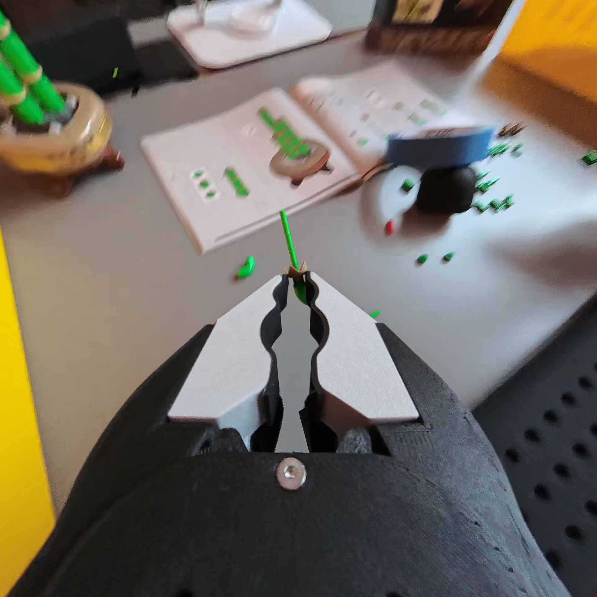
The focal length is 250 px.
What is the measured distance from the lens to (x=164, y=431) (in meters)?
0.062

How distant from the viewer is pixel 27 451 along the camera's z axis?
159 mm

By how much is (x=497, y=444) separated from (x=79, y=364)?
307 mm

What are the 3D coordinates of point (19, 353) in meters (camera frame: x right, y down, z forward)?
(-0.209, 0.041, 0.188)

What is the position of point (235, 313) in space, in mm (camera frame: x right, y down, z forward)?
(-25, 6, 101)

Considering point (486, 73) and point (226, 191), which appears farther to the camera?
point (486, 73)

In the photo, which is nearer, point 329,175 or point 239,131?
point 329,175

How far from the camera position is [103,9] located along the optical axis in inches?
11.31

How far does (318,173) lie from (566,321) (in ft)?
0.912

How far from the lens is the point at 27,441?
0.530 ft

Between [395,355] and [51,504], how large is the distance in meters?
0.232

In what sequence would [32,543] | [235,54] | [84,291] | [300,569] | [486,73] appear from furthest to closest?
[486,73], [235,54], [84,291], [32,543], [300,569]

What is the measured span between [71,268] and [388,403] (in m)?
0.282

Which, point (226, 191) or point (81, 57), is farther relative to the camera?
point (81, 57)

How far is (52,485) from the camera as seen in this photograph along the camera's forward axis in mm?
164

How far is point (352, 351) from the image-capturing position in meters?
0.083

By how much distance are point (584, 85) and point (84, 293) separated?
2.273 feet

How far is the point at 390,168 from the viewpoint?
0.297 meters

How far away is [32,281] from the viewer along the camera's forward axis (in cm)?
21.8

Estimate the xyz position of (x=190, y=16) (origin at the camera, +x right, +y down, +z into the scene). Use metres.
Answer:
(-0.172, -0.450, 0.400)

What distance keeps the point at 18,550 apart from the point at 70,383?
0.303 feet

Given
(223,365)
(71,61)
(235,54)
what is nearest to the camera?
(223,365)

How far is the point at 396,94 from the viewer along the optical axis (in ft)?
1.166
